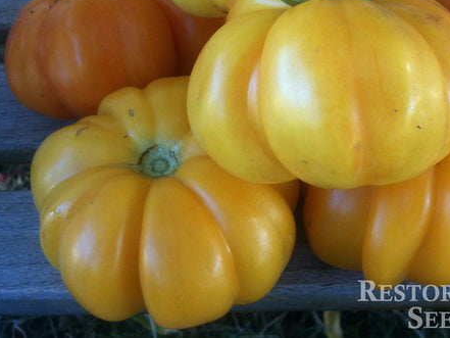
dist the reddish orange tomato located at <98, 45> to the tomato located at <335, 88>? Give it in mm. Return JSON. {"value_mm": 139}
